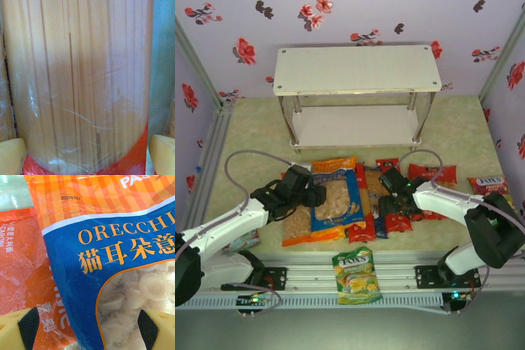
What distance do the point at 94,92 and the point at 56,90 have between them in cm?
1.9

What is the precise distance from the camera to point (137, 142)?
84 millimetres

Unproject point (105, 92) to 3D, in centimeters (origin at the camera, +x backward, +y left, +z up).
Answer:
(-7.2, -0.9, -0.3)

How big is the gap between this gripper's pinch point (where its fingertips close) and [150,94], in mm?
54

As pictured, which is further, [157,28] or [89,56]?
[157,28]

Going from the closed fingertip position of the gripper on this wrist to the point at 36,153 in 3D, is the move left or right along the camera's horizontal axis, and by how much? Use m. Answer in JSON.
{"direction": "left", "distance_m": 0.028}

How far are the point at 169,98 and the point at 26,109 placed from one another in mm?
92

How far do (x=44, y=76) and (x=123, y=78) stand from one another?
39 millimetres

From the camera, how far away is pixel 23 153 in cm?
8.0

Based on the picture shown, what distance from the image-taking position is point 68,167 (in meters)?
0.08

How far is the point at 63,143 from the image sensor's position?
75mm

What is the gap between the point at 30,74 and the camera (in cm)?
6.7

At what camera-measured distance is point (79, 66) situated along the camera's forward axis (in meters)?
0.07

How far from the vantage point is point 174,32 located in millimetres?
90

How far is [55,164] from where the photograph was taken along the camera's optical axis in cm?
7.9

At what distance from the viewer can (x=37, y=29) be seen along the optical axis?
6.2 centimetres

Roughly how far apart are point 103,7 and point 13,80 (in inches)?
2.23

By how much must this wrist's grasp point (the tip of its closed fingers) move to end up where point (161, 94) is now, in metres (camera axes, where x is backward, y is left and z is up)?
(-0.005, -0.051, 0.032)

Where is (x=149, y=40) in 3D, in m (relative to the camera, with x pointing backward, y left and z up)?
(-0.074, -0.032, 0.024)

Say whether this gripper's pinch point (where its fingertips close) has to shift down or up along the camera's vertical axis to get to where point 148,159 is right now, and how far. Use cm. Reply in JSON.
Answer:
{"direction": "down", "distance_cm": 1.8}

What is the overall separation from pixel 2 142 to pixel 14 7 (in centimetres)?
7.1

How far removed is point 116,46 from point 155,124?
6.7 cm

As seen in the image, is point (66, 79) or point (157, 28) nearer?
point (66, 79)

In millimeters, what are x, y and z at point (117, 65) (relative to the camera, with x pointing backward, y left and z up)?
(-70, -15, 11)

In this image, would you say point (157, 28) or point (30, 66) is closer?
point (30, 66)
